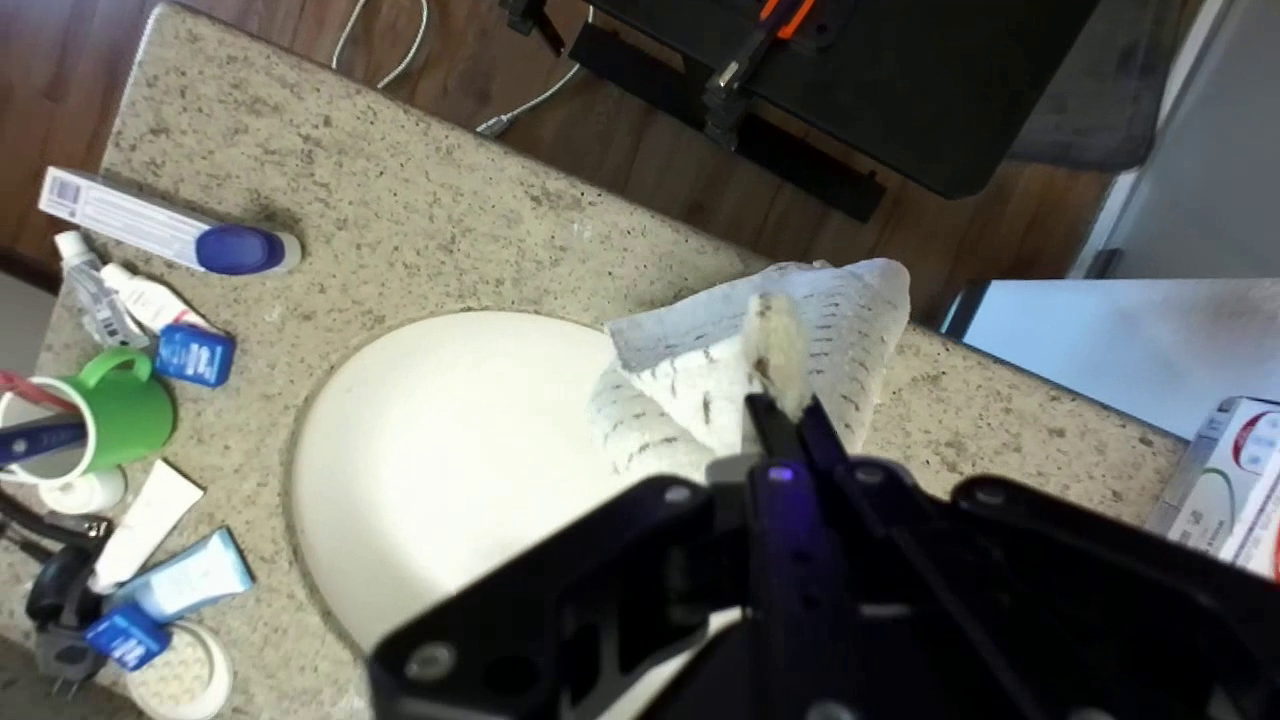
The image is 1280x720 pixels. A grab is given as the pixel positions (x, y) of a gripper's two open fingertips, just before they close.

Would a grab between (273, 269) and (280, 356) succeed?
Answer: No

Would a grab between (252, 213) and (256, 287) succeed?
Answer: Yes

